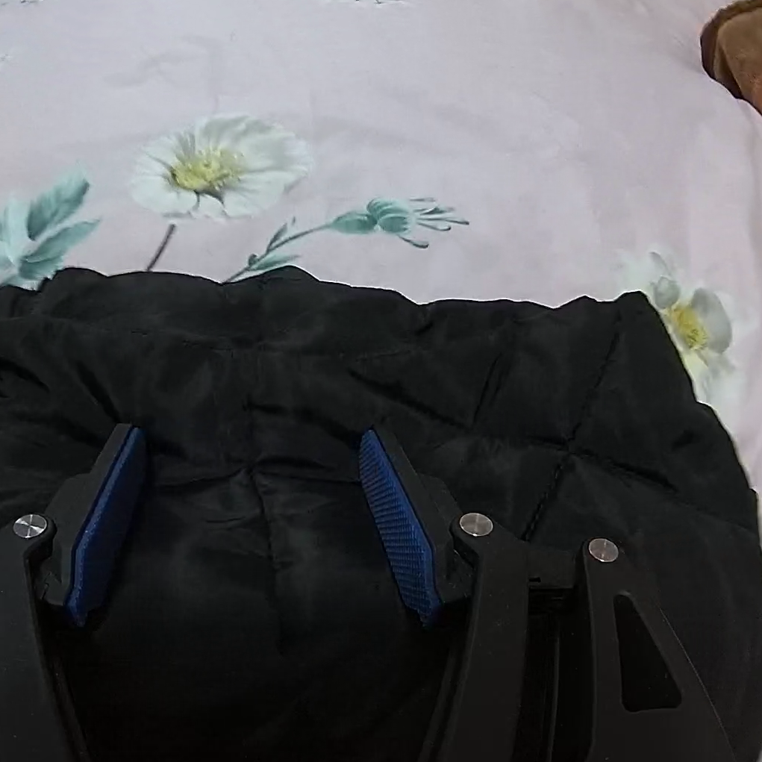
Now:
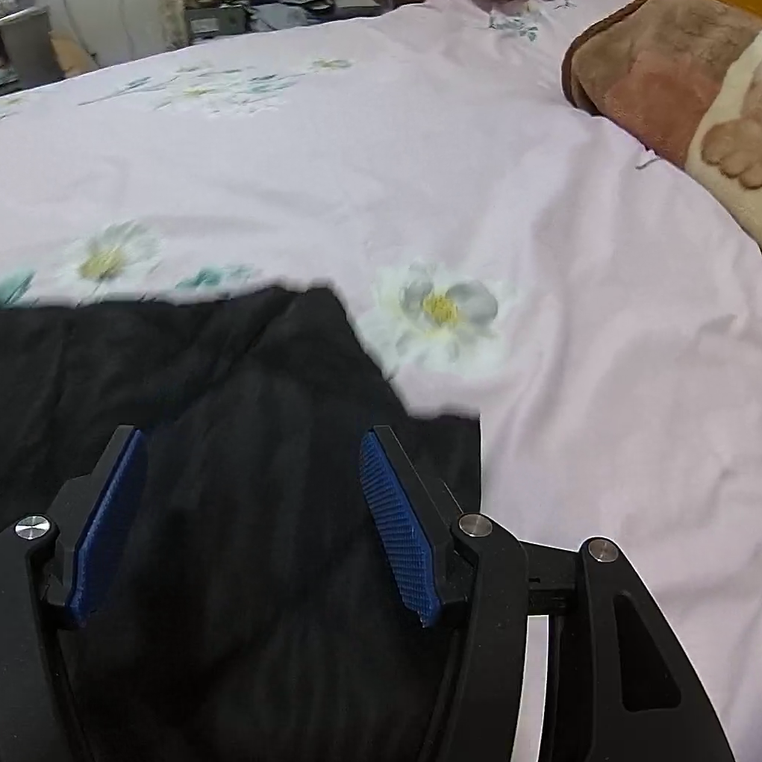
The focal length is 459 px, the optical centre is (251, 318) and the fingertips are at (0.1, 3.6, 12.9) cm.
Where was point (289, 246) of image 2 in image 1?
[492, 191]
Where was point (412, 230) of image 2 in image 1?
[633, 203]
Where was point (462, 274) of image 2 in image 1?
[694, 278]
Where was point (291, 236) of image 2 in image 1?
[490, 176]
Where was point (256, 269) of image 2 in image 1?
[457, 212]
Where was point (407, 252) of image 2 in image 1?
[641, 234]
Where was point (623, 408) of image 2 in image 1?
out of view
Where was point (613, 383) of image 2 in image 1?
out of view
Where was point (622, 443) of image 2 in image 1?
out of view
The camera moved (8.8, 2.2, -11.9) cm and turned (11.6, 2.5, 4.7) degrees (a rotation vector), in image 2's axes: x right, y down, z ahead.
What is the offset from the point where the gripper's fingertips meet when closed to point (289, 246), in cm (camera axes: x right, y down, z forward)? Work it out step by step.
Same point in image 1: (492, 191)
Lens distortion: too large to triangulate
Depth by eye ≈ 34.7 cm
Right of the camera = (x - centre x) × depth / focal length = (289 - 251) × 34.7 / 459 = 2.9 cm
Down from the camera = (y - centre y) × depth / focal length = (246 - 318) × 34.7 / 459 = -5.4 cm
Offset = (right, down, depth) - fingertips = (2.9, -5.4, 34.7) - (0.1, 3.6, 12.9) = (2.8, -9.0, 21.8) cm
Would closing now pinch that exact spot? no
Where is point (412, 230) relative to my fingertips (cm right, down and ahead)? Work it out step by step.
Same point in image 1: (633, 203)
Lens distortion: too large to triangulate
Depth by eye ≈ 33.4 cm
Right of the camera ≈ 12.5 cm
Down from the camera ≈ -6.8 cm
Offset = (right, down, depth) - fingertips = (12.5, -6.8, 33.4) - (0.1, 3.6, 12.9) = (12.4, -10.4, 20.5) cm
Would closing now pinch that exact spot? no
